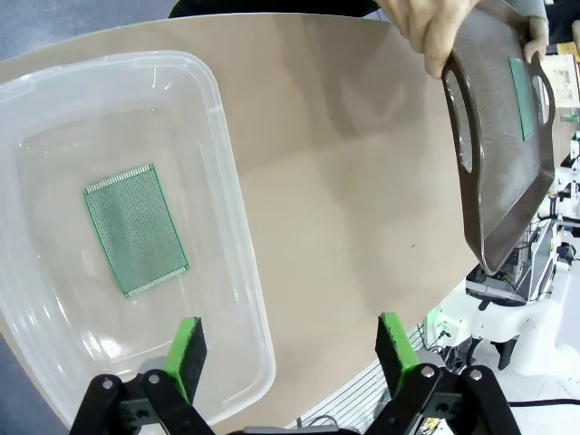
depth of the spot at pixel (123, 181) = 294 millimetres
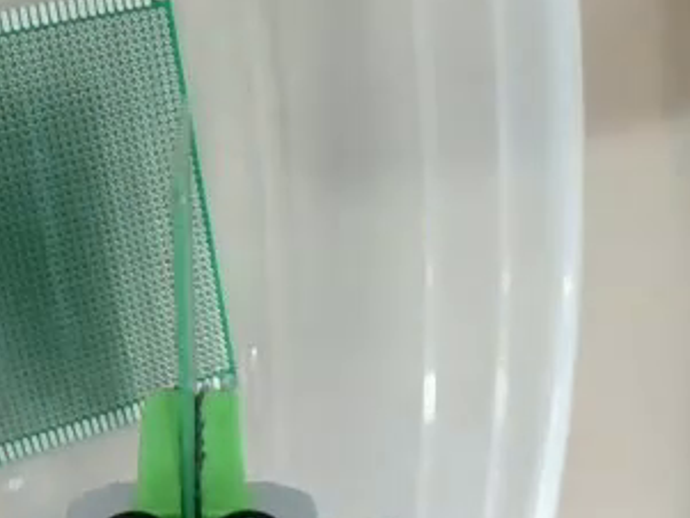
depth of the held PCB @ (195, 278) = 232 millimetres
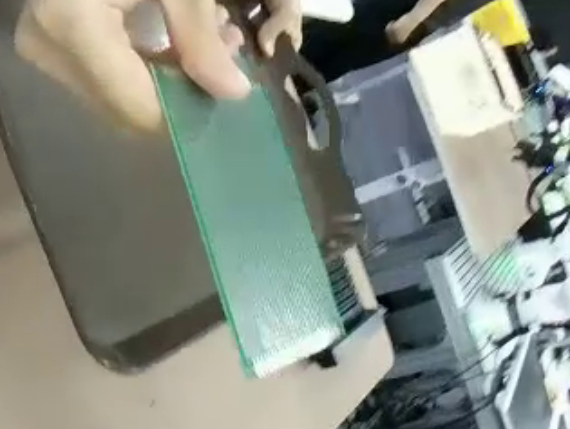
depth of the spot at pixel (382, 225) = 3421 millimetres
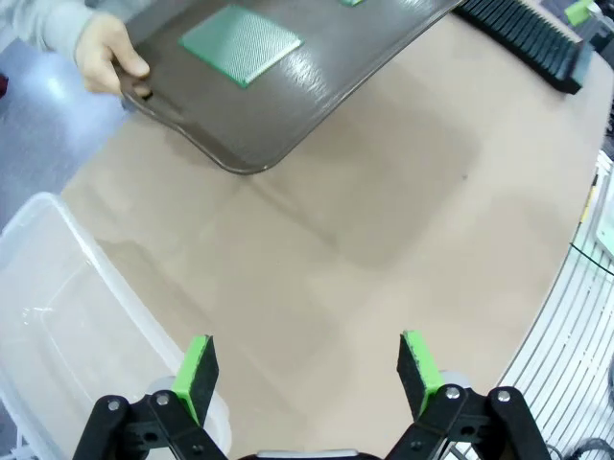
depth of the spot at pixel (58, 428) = 311 millimetres
